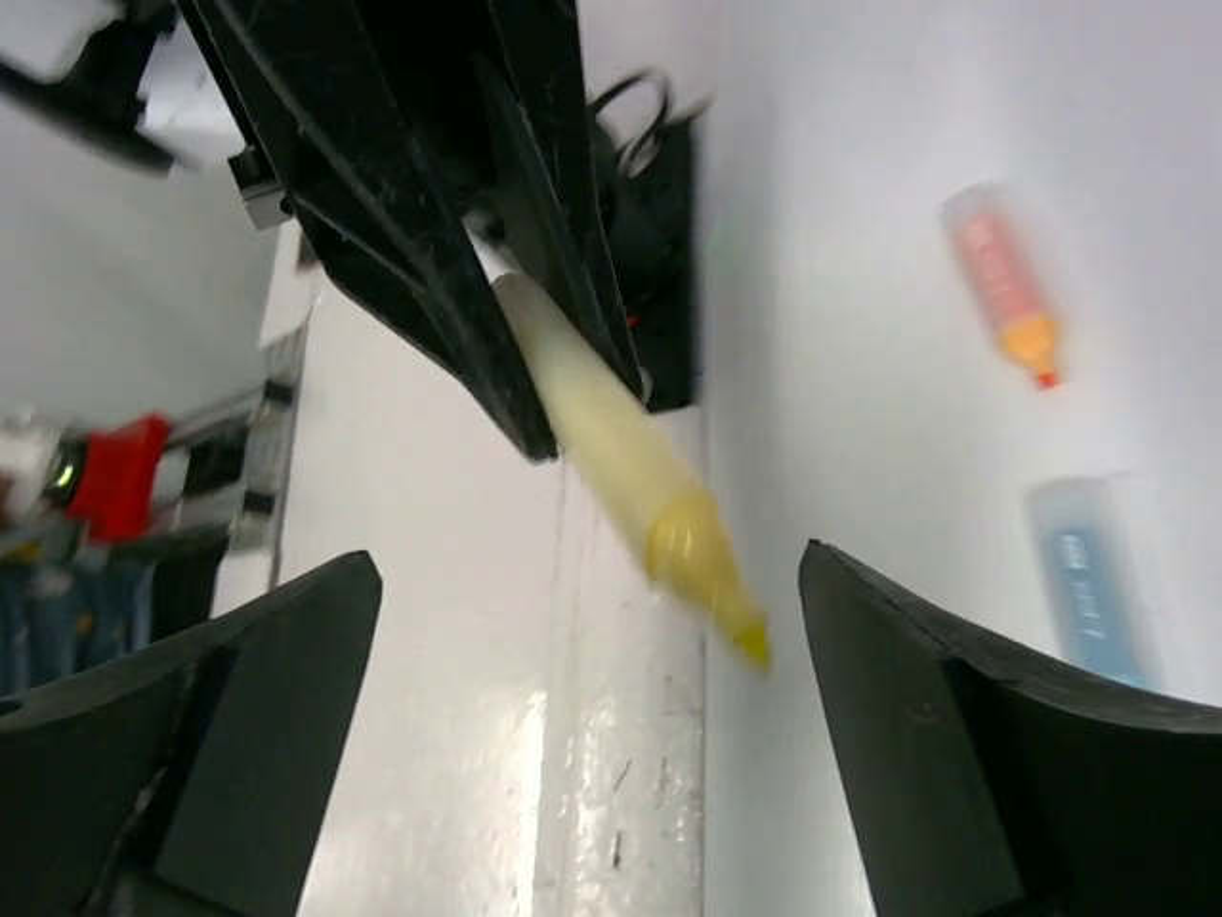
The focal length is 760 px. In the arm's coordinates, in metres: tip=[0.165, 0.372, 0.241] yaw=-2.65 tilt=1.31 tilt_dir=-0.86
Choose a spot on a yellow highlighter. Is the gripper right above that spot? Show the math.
Yellow highlighter: at (655, 497)
Spot straight below the gripper: (946, 655)
Error right in the picture ≈ 0.028 m (as if seen from straight overhead; perspective puts the point's pixel left of the landing spot)
Error up in the picture ≈ 0.003 m
Picture right, in the arm's axes = (cos(yaw), sin(yaw)) = (cos(-2.65), sin(-2.65)) = (-0.882, -0.472)
Picture up, in the arm's axes = (-sin(yaw), cos(yaw)) = (0.472, -0.882)
Move = error right · picture right + error up · picture up = 0.028 · (-0.882, -0.472) + 0.003 · (0.472, -0.882) = (-0.023, -0.016) m
New position = tip + move = (0.165, 0.372) + (-0.023, -0.016) = (0.142, 0.356) m
Distance to move = √((-0.023)² + (-0.016)²) = 0.028 m
Lined up (within 0.02 m)? 0.028 ≥ 0.02, so no
